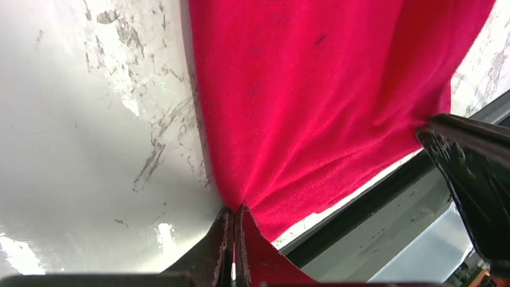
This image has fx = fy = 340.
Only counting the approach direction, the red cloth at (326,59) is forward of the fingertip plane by 4.0cm.
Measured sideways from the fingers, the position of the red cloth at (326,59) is 3.7cm to the right.
